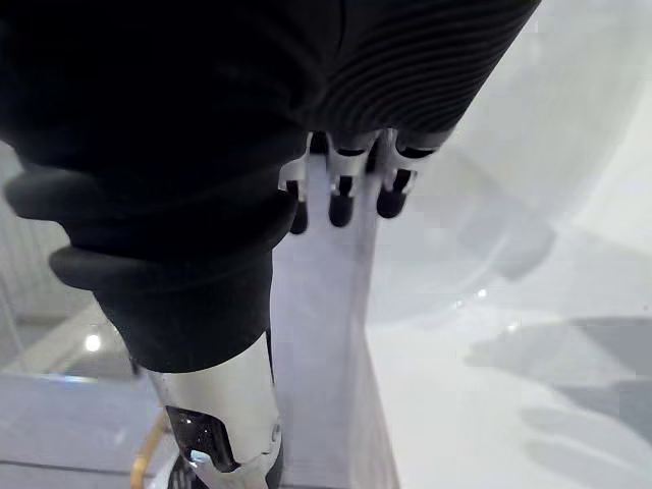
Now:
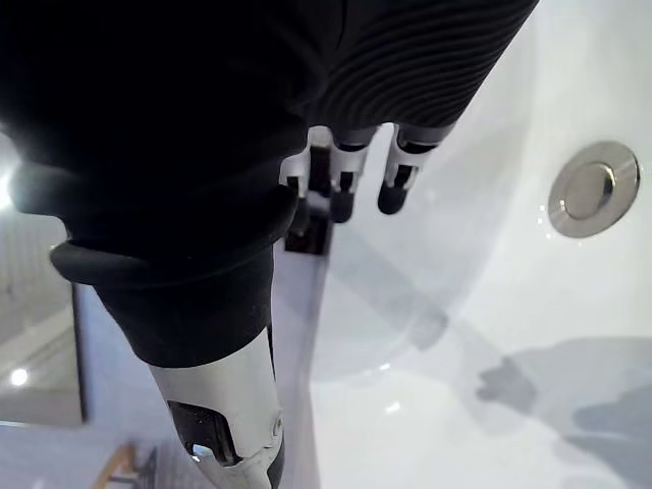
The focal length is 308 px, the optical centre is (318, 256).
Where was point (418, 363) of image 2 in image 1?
[506, 298]
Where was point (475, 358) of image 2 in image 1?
[601, 282]
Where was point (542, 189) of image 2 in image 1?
out of view
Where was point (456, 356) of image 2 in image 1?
[568, 283]
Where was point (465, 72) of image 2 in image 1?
on the gripper
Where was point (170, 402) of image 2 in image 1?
on the gripper
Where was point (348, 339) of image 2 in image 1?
[411, 275]
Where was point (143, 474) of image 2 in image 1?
hidden
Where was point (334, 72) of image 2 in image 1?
on the gripper
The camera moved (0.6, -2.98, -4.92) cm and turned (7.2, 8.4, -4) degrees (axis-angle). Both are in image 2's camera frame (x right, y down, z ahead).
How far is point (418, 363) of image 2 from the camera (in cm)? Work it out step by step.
Match in image 1: (506, 298)
Lens distortion: small
With the camera's turn undone = (506, 298) rotated by (-7.2, -8.4, 4) degrees = (448, 345)
Shift in x = 448 − 418 = 30 px
Pixels from centre = 448 − 318 = 130 px
Depth = (focal length × move right − pixels from centre × move ahead) / shift = (308 × 0.6 − 130 × (-4.92)) / 30 = (184.8 − (-639.6)) / 30 = 824.4 / 30 = 27.5 cm
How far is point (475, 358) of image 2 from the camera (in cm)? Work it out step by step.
Match in image 1: (601, 282)
Lens distortion: small
With the camera's turn undone = (601, 282) rotated by (-7.2, -8.4, 4) degrees = (528, 333)
Shift in x = 528 − 475 = 53 px
Pixels from centre = 528 − 318 = 210 px
Depth = (focal length × move right − pixels from centre × move ahead) / shift = (308 × 0.6 − 210 × (-4.92)) / 53 = (184.8 − (-1033.2)) / 53 = 1218 / 53 = 23.0 cm
